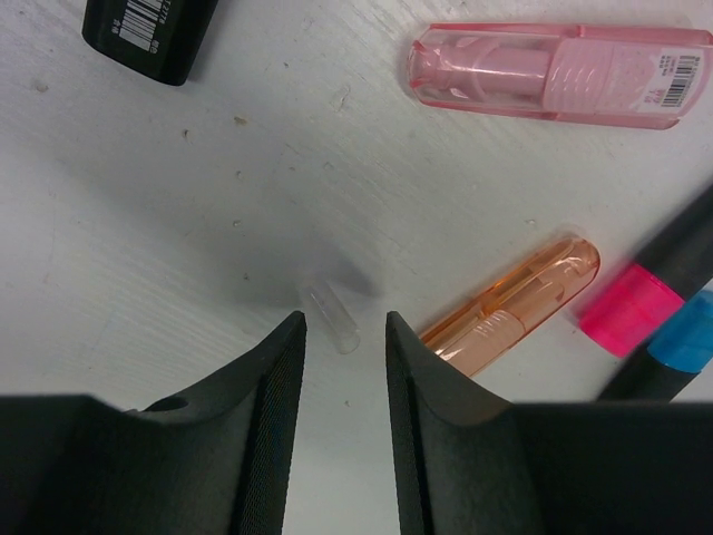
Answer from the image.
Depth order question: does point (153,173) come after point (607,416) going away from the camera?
yes
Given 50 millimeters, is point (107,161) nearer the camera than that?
no
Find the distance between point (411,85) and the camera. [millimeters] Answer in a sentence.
In this image, the depth of point (411,85) is roughly 119 millimeters.
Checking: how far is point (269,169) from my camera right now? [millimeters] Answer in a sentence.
The distance between the lens and point (269,169) is 130 millimeters.
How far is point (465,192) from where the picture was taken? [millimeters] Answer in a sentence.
The distance from the camera to point (465,192) comes out to 143 millimeters.
